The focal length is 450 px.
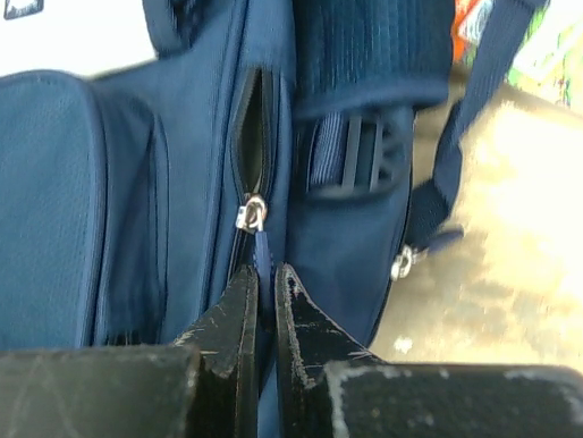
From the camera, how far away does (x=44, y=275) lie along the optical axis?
15.0cm

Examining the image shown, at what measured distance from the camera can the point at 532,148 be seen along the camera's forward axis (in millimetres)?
201

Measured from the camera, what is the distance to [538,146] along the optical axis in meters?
0.20

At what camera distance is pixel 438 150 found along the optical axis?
0.645ft

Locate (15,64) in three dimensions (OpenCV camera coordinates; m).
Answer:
(-0.123, -0.069, 0.192)

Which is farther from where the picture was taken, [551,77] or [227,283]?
[551,77]

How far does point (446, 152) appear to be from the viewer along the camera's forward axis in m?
0.20

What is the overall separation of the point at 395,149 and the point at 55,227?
12.2cm

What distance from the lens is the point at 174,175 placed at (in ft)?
0.52

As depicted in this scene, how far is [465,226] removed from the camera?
8.50 inches

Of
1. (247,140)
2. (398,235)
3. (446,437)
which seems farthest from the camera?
(398,235)

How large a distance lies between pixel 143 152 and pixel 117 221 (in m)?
0.03

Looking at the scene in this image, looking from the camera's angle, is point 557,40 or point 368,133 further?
point 557,40

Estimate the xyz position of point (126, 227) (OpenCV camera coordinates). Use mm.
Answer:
(-57, 3, 151)

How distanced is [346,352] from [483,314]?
6.34 inches

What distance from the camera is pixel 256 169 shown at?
145mm

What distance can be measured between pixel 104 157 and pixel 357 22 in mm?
99

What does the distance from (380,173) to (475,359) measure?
0.390ft

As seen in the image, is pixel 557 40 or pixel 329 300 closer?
pixel 329 300

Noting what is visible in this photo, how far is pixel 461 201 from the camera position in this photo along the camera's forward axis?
0.21 m

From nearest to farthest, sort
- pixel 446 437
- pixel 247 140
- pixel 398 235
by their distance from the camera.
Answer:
pixel 446 437 → pixel 247 140 → pixel 398 235

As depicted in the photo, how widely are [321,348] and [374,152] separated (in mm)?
92

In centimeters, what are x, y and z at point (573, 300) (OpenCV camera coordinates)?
(12.5, 3.6, 20.0)
